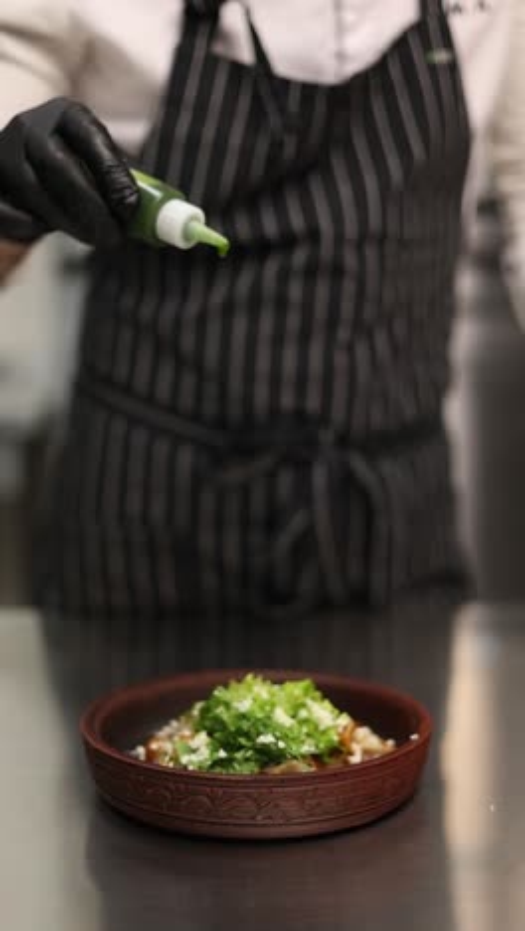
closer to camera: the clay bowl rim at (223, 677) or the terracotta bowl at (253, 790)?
The terracotta bowl, it seems.
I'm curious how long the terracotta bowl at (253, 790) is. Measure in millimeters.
Roughly 200 mm at its longest.
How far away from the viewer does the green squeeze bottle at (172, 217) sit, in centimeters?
Looks like 134.2 cm.
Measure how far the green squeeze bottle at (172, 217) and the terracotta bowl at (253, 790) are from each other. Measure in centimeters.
That's roughly 37.1 cm.
